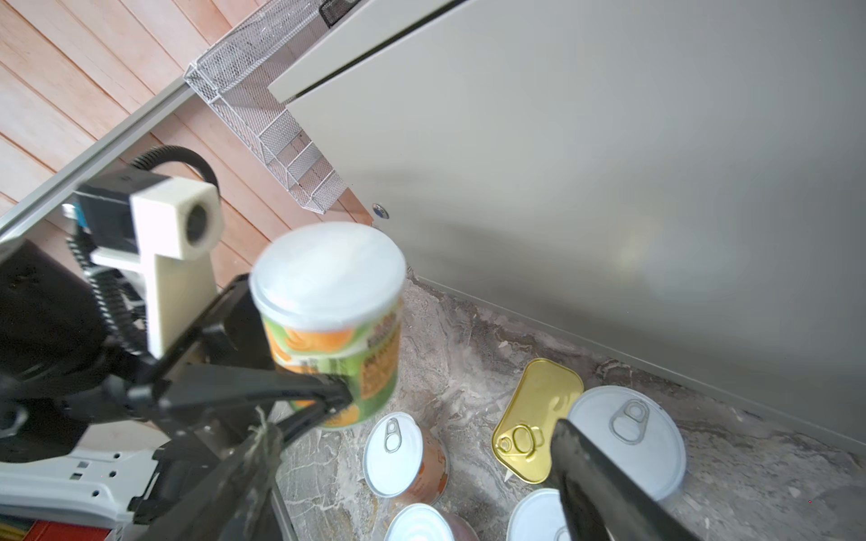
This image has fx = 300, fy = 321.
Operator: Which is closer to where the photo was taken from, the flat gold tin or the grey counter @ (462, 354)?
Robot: The flat gold tin.
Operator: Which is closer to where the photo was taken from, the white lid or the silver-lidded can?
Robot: The white lid.
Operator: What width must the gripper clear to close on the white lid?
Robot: About 7.7cm.
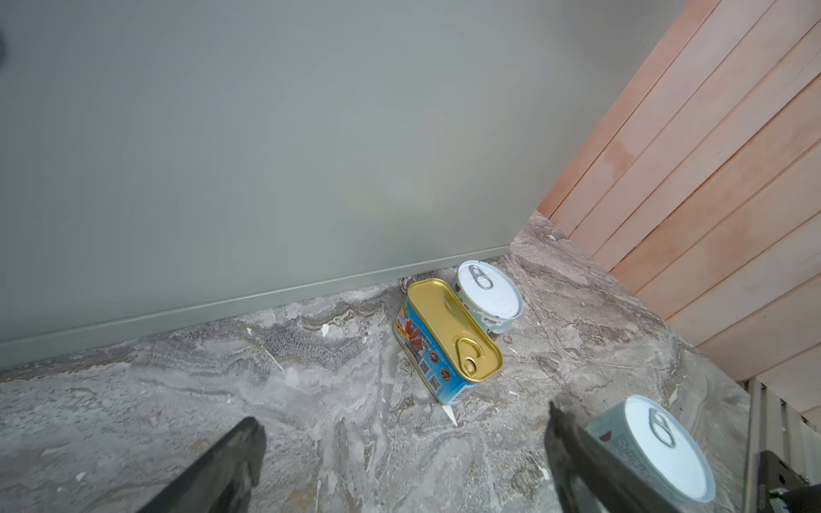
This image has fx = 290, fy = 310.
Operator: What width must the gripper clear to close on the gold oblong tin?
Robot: About 9.4cm.
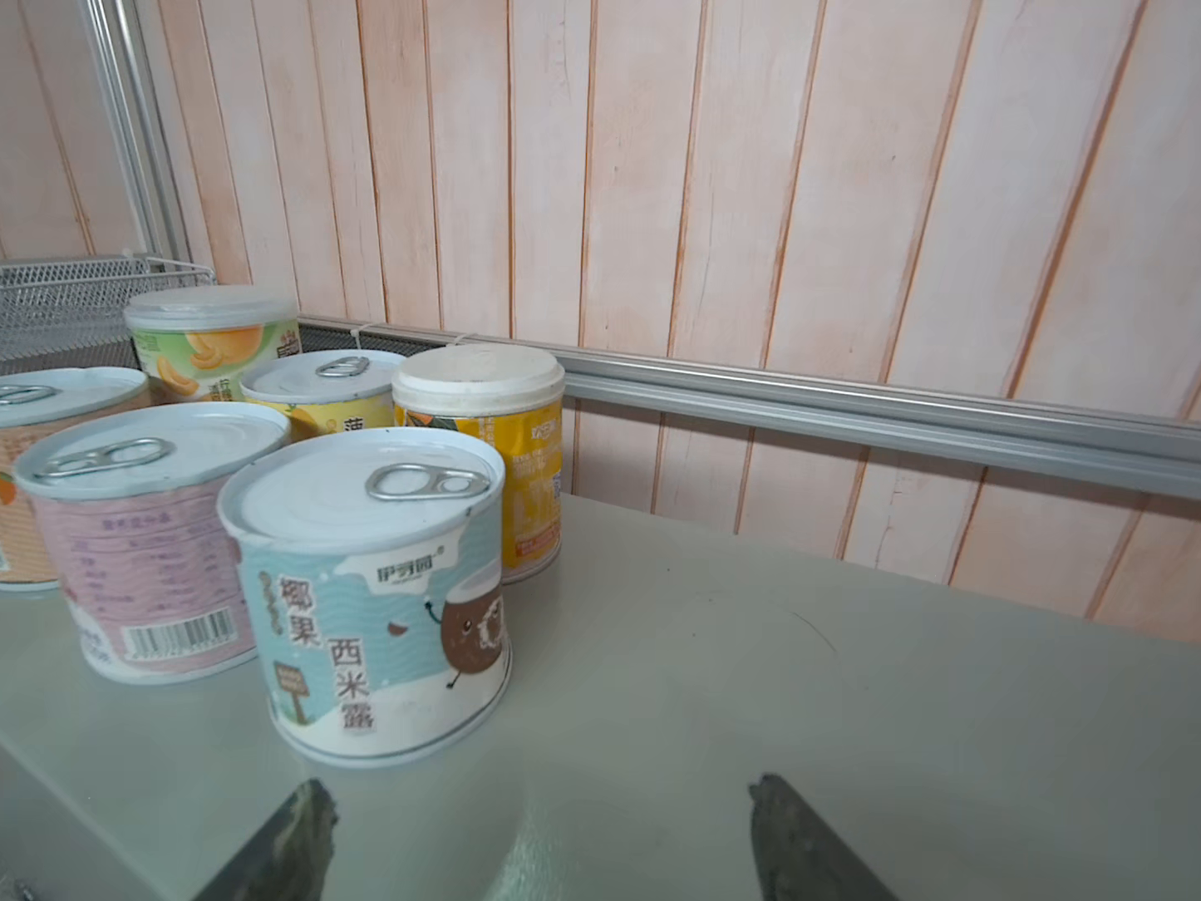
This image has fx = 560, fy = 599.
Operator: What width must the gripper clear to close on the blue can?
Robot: About 6.3cm.
